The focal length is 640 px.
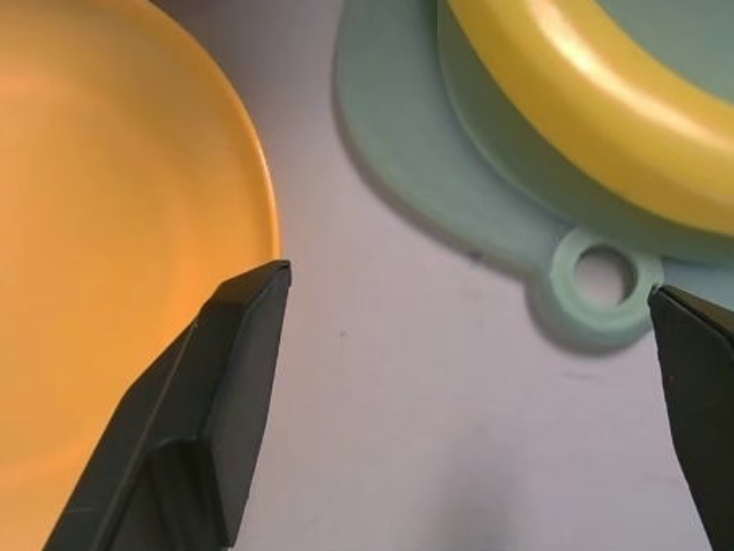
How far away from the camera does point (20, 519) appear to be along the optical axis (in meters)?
0.210

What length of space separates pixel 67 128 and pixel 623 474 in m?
0.214

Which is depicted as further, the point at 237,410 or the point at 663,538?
the point at 663,538

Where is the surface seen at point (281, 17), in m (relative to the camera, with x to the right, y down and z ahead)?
(-0.030, -0.090, 0.224)

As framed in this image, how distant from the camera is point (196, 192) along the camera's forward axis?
0.711 ft

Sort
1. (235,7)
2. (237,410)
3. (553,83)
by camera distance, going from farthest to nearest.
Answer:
(235,7)
(553,83)
(237,410)

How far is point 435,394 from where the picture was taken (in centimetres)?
20.2

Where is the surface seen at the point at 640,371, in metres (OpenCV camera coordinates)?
(0.086, 0.030, 0.194)

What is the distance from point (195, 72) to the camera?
0.687 feet

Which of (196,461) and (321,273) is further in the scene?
(321,273)

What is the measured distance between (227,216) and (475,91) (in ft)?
0.297

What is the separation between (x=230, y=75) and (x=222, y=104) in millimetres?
21

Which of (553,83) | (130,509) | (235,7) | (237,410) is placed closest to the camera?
(130,509)

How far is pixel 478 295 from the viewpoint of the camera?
0.204m

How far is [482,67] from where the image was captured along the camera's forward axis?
0.204 m

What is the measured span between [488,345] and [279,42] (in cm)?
12.6

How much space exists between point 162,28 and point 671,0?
165mm

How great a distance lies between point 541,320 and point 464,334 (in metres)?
0.025

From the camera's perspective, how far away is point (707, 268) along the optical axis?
0.626ft

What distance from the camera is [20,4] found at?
218mm

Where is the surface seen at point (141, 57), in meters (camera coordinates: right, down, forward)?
(-0.074, -0.072, 0.215)

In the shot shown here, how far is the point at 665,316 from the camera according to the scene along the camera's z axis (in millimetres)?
115
